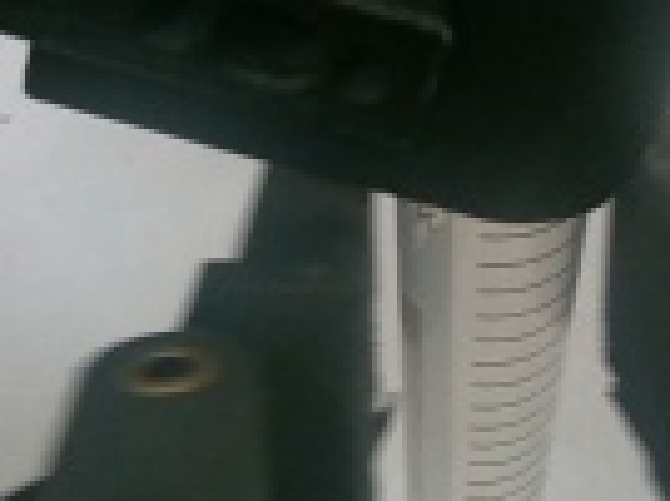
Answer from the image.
<question>Can you estimate how far the surface at (598, 429) is from the surface at (459, 186), in centimetres?</question>
<answer>13.5</answer>
<question>Find the distance between the surface at (493, 478) and the camera. (in centimetres)</question>
<answer>10.7</answer>
<question>How far apart are the surface at (176, 429) and the surface at (439, 463) in real space, point to point, in centimetres?</question>
<answer>4.8</answer>
<question>Say which is nearer to the lens: the surface at (598, 429) or the surface at (22, 225).</question>
<answer>surface at (598, 429)</answer>
<question>Which of these is closer to the viewer: the surface at (459, 186) or the surface at (136, 250)?</question>
<answer>surface at (459, 186)</answer>
